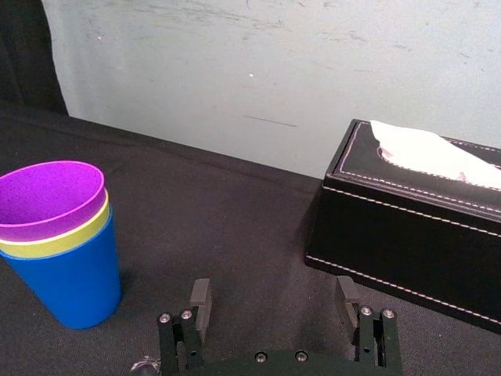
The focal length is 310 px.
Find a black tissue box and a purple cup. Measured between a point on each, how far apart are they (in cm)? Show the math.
Black tissue box: at (415, 235), depth ≈ 21.6 cm
Purple cup: at (48, 199), depth ≈ 20.0 cm
Offset in the image plane ≈ 25.0 cm
Depth offset = 21.6 − 20.0 = 1.6 cm
Total distance = √(offset in the image plane² + depth offset²) = √(25.0² + 1.6²) = 25.1 cm
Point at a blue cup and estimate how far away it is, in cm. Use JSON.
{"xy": [75, 281], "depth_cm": 17.9}
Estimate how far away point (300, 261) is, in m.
0.280
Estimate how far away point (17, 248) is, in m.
0.156
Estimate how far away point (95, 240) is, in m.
0.176
